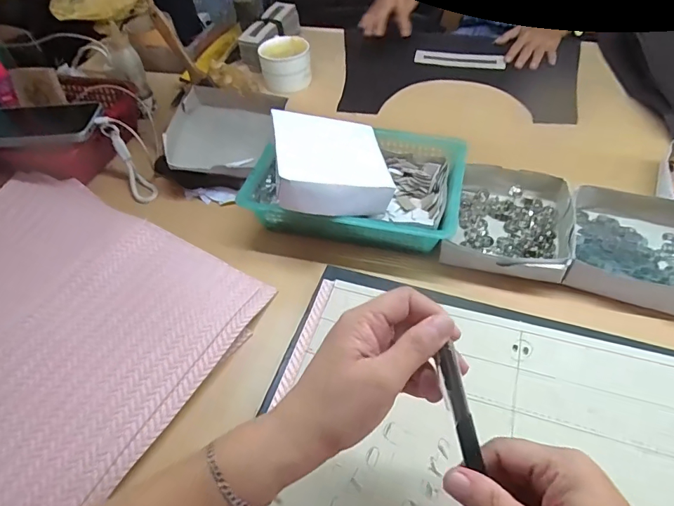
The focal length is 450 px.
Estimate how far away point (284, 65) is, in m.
0.741
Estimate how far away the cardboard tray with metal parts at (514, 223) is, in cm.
51.8
